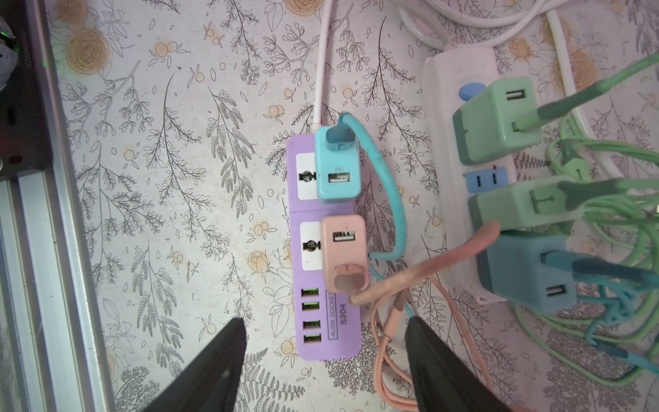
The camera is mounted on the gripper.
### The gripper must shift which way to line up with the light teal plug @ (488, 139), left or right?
right

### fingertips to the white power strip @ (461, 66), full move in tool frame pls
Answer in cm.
10.8 right, 9.6 up, 15.0 forward

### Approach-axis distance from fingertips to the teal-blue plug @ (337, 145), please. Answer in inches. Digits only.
2.5

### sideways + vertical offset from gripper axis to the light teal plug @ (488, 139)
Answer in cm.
10.4 right, 5.5 up

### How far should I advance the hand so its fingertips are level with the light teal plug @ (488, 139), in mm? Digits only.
88

